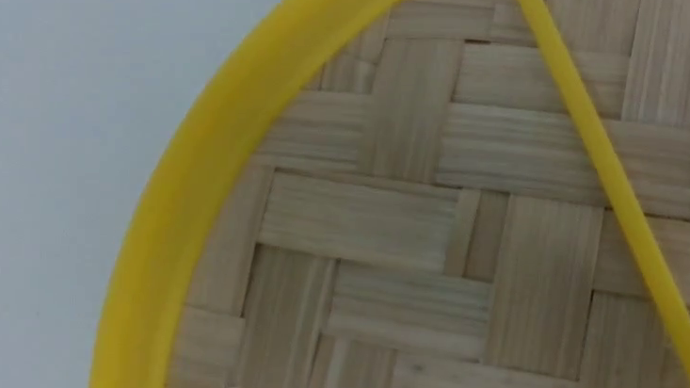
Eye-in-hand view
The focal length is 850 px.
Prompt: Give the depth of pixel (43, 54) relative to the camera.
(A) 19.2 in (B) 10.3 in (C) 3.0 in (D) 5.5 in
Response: B

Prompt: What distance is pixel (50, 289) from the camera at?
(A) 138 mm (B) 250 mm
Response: B

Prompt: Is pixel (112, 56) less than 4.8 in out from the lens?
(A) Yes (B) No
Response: B

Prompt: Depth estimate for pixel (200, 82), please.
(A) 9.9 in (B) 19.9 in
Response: A

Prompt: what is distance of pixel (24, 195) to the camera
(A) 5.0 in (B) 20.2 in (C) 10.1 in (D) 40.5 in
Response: C

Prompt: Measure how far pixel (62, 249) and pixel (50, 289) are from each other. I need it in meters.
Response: 0.012 m

